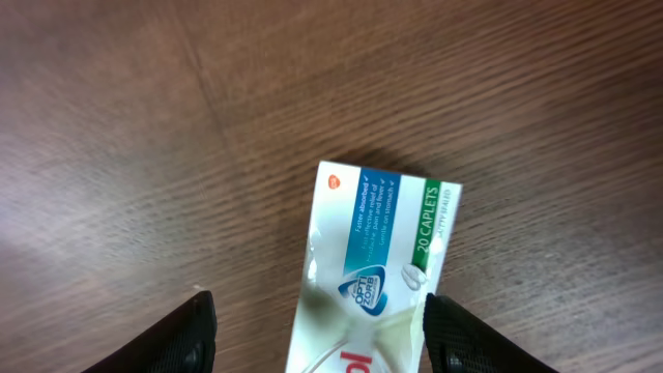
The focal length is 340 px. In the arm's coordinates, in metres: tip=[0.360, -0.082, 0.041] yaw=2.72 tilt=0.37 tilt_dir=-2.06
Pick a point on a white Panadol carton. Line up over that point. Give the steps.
White Panadol carton: pixel (383, 212)
Spot straight below the gripper: (326, 283)
Gap right in the image ≈ 0.018 m
Gap up in the image ≈ 0.025 m
Image right, in the arm's axes = (cos(yaw), sin(yaw)) = (cos(2.72), sin(2.72)) = (-0.912, 0.409)
Image up, in the arm's axes = (-sin(yaw), cos(yaw)) = (-0.409, -0.912)
Move = gap right * image right + gap up * image up = 0.018 * (-0.912, 0.409) + 0.025 * (-0.409, -0.912) = (-0.027, -0.015) m
Goal = tip + move = (0.360, -0.082) + (-0.027, -0.015) = (0.333, -0.097) m
Distance to move = sqrt((-0.027)^2 + (-0.015)^2) = 0.031 m
Lined up before the move (within 0.02 m)? 0.031 >= 0.02, so no
